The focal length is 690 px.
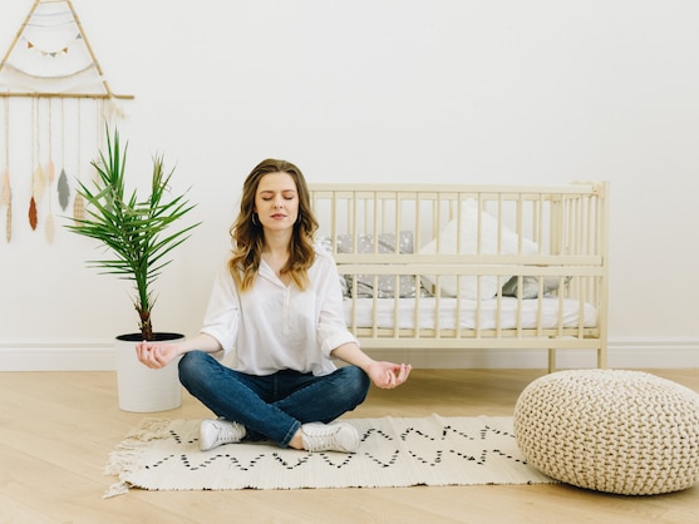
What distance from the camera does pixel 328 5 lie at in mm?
2936

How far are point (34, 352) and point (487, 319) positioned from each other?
1869 mm

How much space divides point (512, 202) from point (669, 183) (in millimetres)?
713

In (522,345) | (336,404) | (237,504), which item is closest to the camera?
(237,504)

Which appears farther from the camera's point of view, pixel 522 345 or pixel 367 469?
pixel 522 345

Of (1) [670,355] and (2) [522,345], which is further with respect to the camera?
(1) [670,355]

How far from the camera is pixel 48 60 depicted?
9.41 ft

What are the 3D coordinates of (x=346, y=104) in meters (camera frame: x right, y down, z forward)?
(-0.01, -0.67, 2.95)

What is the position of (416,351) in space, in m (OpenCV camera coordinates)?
(0.29, 0.39, 3.03)

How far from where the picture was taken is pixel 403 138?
2973 mm

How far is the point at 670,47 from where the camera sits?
119 inches

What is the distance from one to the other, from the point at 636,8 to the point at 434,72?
0.93 metres

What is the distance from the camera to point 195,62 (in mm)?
2912

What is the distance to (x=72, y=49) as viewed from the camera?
2873 mm

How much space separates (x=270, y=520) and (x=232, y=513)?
3.4 inches

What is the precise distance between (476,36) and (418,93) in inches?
13.7

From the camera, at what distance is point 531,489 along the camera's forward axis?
1.56 metres

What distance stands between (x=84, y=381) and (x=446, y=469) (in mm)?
1630

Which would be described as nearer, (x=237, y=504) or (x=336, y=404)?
(x=237, y=504)

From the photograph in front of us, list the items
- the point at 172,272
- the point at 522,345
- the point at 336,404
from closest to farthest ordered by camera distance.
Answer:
the point at 336,404, the point at 522,345, the point at 172,272

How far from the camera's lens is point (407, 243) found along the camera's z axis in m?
2.81

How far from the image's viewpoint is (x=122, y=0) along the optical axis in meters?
2.88

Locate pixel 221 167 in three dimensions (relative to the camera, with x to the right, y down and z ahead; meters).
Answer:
(-0.54, -0.40, 2.93)
